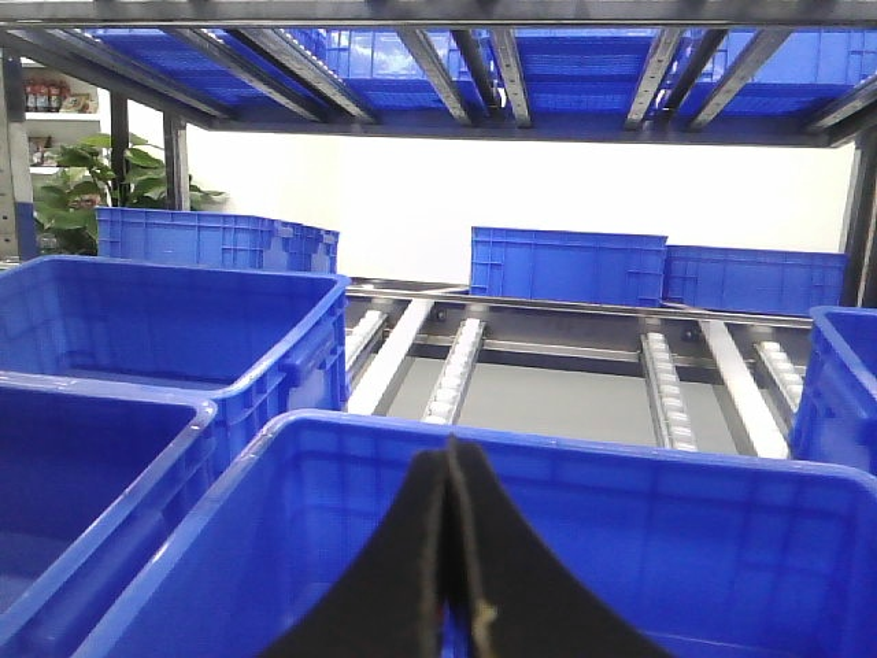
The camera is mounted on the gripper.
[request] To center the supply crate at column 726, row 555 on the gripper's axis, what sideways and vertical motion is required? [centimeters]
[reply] Right by 20.4 cm and down by 26.2 cm.
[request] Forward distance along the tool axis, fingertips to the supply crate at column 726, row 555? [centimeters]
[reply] 29.8 cm.
